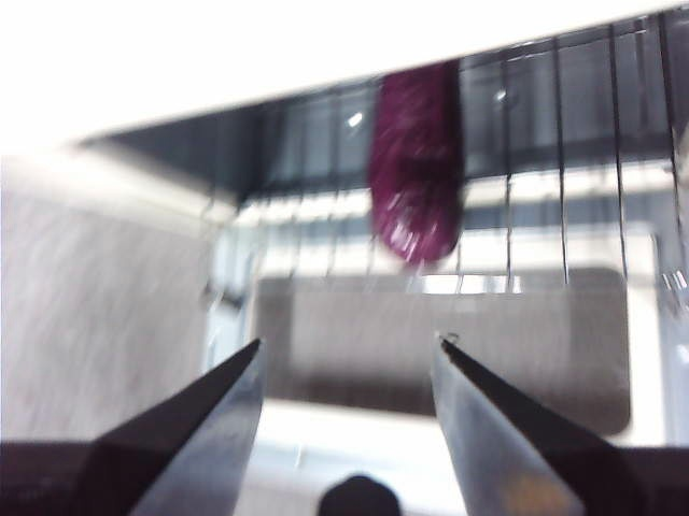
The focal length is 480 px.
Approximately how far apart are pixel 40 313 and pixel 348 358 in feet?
1.081

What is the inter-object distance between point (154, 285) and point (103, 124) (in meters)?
0.276

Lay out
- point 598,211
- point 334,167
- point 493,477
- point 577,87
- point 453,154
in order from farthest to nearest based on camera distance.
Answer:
point 334,167 > point 598,211 > point 577,87 > point 453,154 > point 493,477

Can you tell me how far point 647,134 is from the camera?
23.3cm

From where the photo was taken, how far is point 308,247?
0.354 meters

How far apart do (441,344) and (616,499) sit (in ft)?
0.232

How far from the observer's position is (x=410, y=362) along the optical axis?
31.2cm

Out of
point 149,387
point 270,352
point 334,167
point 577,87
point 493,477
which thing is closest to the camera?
point 493,477

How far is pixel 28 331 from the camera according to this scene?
474mm

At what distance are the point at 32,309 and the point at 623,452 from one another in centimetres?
54.1

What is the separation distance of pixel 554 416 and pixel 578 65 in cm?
21.8

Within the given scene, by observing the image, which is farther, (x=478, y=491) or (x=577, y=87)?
(x=577, y=87)

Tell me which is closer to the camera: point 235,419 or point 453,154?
point 235,419

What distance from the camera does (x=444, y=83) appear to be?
200 millimetres

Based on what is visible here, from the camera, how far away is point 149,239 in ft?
1.395

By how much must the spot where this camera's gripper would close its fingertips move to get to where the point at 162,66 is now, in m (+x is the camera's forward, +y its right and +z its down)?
(0.008, -0.056, -0.082)

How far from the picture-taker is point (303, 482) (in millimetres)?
330

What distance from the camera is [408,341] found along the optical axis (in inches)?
12.39

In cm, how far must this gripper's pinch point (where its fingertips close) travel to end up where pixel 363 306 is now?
19.8

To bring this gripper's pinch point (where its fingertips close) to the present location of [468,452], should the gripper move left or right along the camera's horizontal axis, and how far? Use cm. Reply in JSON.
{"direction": "right", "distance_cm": 2.6}

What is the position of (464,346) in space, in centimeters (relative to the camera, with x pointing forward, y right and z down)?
(30.0, 6.9, 5.6)

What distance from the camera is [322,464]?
0.327 meters

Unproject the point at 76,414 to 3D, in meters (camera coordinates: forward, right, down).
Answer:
(0.429, -0.243, 0.139)

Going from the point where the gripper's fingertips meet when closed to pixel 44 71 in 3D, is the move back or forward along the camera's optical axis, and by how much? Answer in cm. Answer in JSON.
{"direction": "forward", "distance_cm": 2.8}

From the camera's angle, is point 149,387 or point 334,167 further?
point 149,387

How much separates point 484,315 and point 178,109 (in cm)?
21.7

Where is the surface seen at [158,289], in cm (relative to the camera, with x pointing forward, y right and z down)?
(41.2, -16.4, 2.8)
